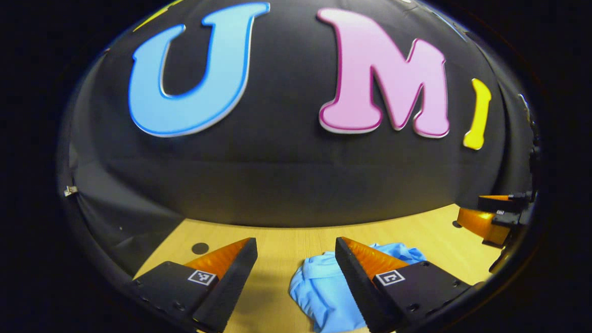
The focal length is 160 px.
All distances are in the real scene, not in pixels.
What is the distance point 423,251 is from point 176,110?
0.66 metres

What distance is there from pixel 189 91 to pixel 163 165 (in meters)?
0.19

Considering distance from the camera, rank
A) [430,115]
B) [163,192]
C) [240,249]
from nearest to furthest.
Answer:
[240,249] → [430,115] → [163,192]

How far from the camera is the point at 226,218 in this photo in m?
0.38

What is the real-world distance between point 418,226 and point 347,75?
514mm

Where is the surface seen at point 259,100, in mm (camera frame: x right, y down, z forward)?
(-57, -116, 231)

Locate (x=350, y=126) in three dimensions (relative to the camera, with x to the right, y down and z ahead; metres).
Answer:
(0.090, -0.077, 0.257)

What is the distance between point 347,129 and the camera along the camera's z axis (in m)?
0.26

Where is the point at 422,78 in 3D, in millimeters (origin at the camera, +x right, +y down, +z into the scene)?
(259, -210, 209)

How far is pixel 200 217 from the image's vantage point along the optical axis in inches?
14.92

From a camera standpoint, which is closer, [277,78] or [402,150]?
[277,78]

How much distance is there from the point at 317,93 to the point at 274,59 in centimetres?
9.4

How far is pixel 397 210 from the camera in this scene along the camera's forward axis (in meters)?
0.39

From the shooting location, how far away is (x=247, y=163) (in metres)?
0.29

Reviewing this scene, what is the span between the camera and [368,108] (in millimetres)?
243

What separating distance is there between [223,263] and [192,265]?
0.075 ft

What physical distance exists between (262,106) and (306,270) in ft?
1.20

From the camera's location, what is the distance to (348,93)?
23.0 cm

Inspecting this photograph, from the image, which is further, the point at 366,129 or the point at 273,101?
the point at 366,129

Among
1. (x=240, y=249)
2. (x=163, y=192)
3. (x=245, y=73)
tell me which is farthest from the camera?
(x=163, y=192)

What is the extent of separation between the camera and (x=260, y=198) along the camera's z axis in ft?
1.10

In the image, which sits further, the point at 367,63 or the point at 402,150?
the point at 402,150

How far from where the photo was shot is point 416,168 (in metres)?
0.31
